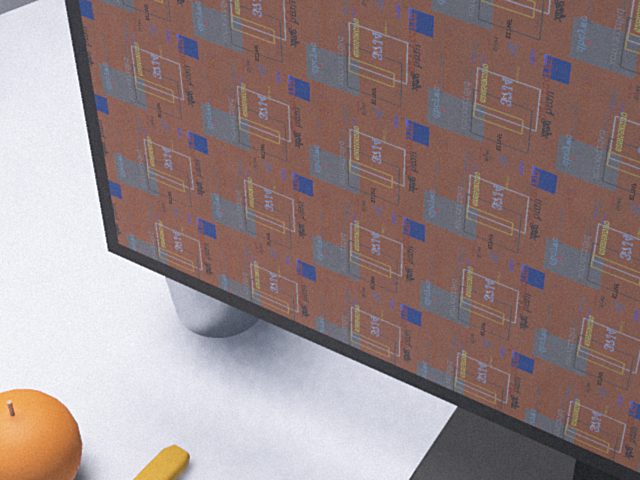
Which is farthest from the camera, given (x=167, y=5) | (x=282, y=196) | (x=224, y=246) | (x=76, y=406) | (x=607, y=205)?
(x=76, y=406)

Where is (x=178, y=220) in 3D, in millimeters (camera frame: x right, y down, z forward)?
(-69, -9, 753)

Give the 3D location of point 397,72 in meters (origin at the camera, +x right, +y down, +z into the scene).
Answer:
(0.030, -0.066, 0.607)

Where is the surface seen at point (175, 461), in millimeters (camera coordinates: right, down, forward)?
(-75, 115, 806)

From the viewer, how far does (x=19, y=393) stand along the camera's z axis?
0.783m

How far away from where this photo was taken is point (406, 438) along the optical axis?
0.824 meters

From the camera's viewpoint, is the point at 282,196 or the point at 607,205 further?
the point at 282,196

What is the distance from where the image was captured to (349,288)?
2.346 feet

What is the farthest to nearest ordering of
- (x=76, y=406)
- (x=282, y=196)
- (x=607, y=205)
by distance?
(x=76, y=406) → (x=282, y=196) → (x=607, y=205)

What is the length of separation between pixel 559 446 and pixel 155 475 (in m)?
0.216

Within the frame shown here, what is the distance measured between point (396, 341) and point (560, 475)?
134 millimetres

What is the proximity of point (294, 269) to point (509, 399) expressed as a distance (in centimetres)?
11.7

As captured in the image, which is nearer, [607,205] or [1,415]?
[607,205]

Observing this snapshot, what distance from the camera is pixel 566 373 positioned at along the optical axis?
2.204 ft

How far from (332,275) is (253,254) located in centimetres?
4.5

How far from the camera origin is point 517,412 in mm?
709

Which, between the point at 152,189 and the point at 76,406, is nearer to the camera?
the point at 152,189

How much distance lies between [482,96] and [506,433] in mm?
274

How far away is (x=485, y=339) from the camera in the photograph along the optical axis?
0.686m

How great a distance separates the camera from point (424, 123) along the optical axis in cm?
61.7

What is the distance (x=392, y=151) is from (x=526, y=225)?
0.207ft

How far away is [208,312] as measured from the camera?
0.855 m

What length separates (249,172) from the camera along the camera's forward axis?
69.8 cm
